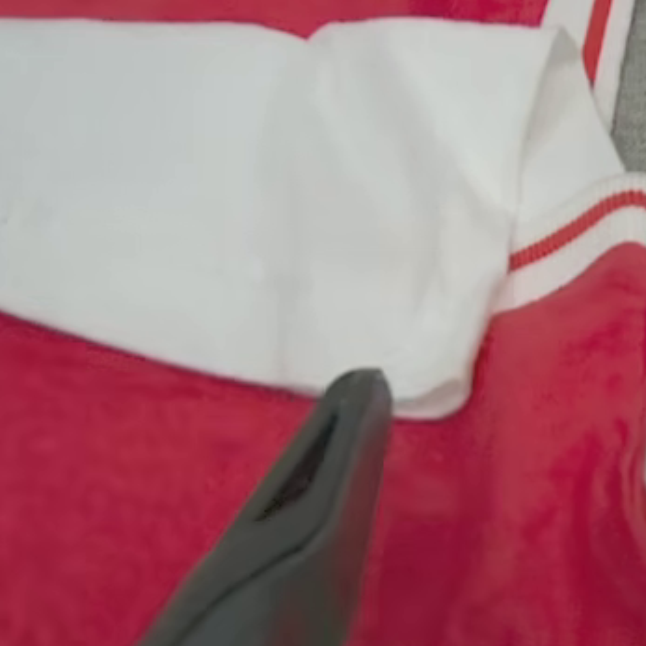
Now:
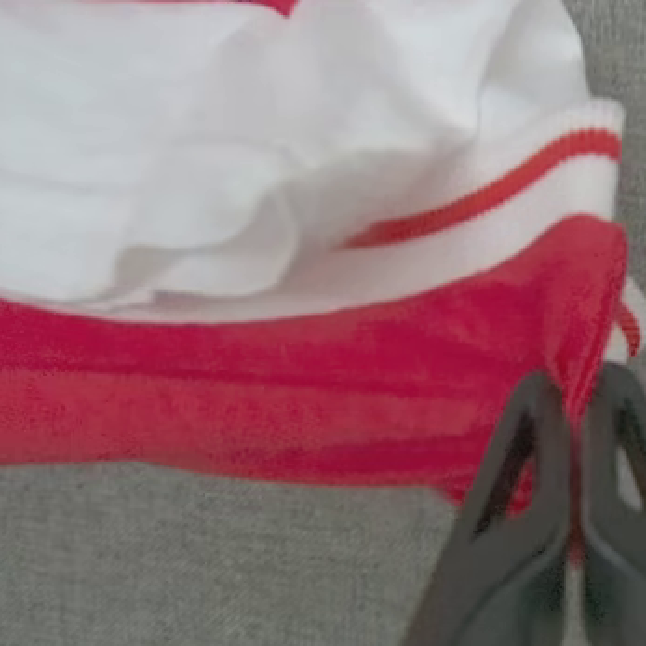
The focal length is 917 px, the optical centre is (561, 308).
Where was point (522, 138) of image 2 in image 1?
moved
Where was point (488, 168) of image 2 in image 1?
moved
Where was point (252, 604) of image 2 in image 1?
out of view
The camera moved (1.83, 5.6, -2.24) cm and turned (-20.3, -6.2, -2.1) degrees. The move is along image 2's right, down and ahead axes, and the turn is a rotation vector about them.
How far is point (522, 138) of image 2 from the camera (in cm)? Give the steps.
Same point in image 1: it moved, so can't triangulate
Depth by eye ~ 13.3 cm
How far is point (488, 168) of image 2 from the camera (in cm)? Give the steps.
Same point in image 1: it moved, so can't triangulate
Depth by eye ~ 13.3 cm
